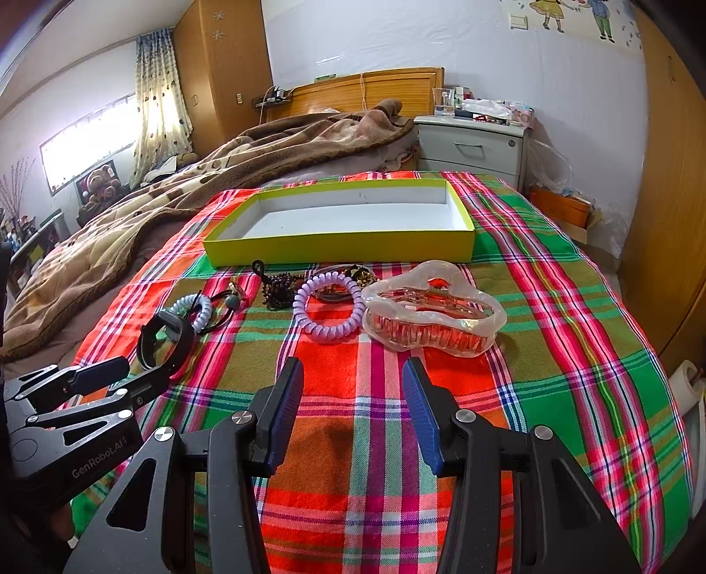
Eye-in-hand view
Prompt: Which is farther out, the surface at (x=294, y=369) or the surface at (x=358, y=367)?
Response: The surface at (x=358, y=367).

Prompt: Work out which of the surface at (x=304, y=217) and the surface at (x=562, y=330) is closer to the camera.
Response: Should be the surface at (x=562, y=330).

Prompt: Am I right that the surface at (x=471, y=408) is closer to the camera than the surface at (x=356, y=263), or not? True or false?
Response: true

